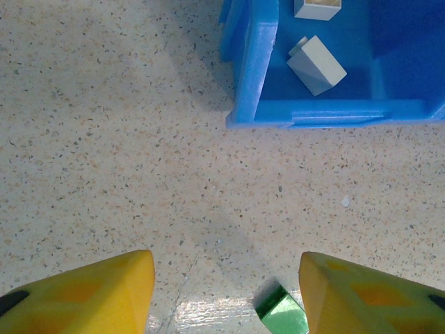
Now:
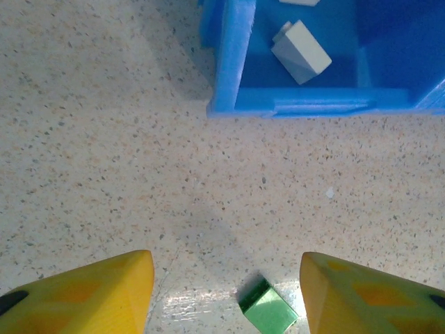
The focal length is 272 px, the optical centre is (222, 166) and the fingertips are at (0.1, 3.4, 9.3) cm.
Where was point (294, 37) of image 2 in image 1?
[310, 51]
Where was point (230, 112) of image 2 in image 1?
[249, 123]
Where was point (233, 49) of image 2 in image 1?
[255, 65]
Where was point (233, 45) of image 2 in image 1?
[255, 62]
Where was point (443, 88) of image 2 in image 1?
out of view
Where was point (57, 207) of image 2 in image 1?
[84, 212]
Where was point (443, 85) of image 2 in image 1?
out of view
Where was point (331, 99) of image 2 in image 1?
[346, 110]
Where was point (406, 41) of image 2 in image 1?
[420, 53]
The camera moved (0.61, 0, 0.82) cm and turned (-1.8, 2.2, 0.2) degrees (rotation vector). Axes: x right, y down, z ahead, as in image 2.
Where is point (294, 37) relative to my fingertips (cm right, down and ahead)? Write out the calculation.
In image 1: (310, 51)
Lens distortion: small
Without the rotation = (310, 51) rotated by (1.8, -2.2, -0.2) degrees = (299, 42)
Disparity in x = 299 - 294 = 5 px, too small to triangulate
Estimated depth ~ 19.3 cm
Right of the camera = (x - centre x) * depth / focal length = (294 - 222) * 19.3 / 272 = 5.1 cm
Down from the camera = (y - centre y) * depth / focal length = (37 - 166) * 19.3 / 272 = -9.2 cm
From the fingertips = (right, down, depth) - fingertips = (5.1, -9.2, 19.3) - (0.1, 3.4, 9.3) = (5.0, -12.6, 10.0) cm
If I closed now, would that point be between the fingertips? no
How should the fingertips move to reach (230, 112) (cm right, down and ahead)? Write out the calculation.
In image 1: (249, 123)
Lens distortion: small
Without the rotation = (249, 123) rotated by (1.8, -2.2, -0.2) degrees = (238, 114)
Disparity in x = 238 - 230 = 8 px, too small to triangulate
Estimated depth ~ 16.6 cm
Right of the camera = (x - centre x) * depth / focal length = (230 - 222) * 16.6 / 272 = 0.5 cm
Down from the camera = (y - centre y) * depth / focal length = (112 - 166) * 16.6 / 272 = -3.3 cm
From the fingertips = (right, down, depth) - fingertips = (0.5, -3.3, 16.6) - (0.1, 3.4, 9.3) = (0.4, -6.7, 7.3) cm
If I closed now, would that point be between the fingertips? no
